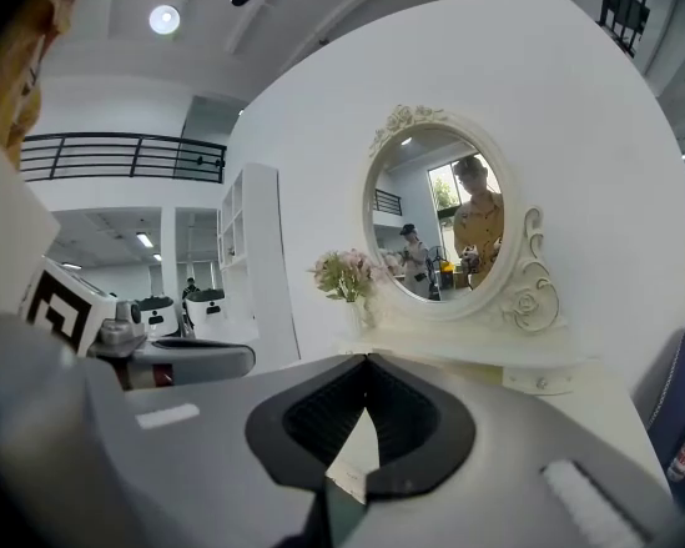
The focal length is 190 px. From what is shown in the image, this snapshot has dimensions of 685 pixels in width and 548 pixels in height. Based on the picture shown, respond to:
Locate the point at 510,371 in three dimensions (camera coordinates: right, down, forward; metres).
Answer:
(0.353, 0.219, 0.288)

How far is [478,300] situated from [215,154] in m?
4.573

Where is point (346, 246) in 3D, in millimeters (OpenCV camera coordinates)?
(15, -116, 789)

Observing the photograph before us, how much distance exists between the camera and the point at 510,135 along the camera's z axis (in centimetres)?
29.1

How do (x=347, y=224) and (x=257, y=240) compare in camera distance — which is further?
(x=257, y=240)

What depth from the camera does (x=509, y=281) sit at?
0.357 m

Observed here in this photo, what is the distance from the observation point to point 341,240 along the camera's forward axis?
807 mm

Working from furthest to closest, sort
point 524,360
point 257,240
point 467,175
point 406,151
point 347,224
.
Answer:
point 257,240, point 347,224, point 406,151, point 467,175, point 524,360

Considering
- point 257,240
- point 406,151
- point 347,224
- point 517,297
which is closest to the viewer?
point 517,297

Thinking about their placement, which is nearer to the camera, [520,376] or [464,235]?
[520,376]

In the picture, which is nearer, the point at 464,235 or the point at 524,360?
the point at 524,360

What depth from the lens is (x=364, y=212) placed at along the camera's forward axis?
668 mm

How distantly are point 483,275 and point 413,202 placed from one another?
312 millimetres

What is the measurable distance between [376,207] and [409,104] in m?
0.380

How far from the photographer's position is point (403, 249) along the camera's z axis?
60.9 centimetres

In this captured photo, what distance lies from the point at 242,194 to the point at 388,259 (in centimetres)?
103.4

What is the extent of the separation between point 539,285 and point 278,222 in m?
1.372

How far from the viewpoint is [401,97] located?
0.479 metres

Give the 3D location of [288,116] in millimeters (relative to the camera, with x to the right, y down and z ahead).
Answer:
(-426, -1138, 1111)

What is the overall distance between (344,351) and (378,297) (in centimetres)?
23.1

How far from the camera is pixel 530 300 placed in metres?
0.315

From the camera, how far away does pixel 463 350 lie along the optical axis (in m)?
0.390

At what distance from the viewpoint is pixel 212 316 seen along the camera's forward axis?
6.739 feet
